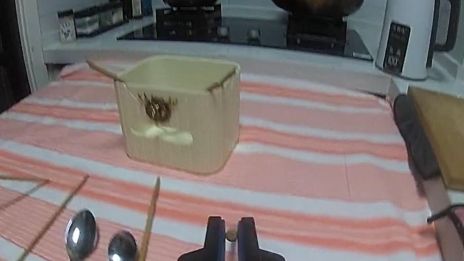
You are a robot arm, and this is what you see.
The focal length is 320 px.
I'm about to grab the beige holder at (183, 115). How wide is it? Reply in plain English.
Around 17.1 centimeters across.
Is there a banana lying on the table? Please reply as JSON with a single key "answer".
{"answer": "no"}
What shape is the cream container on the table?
Boxy, with a squarish open top
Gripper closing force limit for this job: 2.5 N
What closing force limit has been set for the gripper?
The gripper's closing force limit is set to 2.5 N.
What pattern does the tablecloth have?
It has stripes in pink, orange-pink and white.
